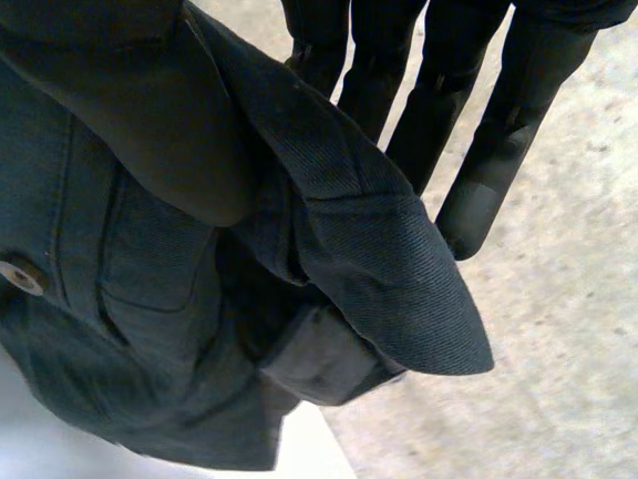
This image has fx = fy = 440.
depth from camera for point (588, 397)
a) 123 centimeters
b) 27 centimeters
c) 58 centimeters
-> c
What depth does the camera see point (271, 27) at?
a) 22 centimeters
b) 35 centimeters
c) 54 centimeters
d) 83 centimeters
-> d
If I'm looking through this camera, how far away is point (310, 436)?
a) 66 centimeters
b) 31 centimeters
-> a
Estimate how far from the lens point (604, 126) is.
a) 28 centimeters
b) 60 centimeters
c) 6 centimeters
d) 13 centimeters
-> b
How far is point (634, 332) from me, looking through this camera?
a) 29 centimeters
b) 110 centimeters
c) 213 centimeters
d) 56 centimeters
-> d
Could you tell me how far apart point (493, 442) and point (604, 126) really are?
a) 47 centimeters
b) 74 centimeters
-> a
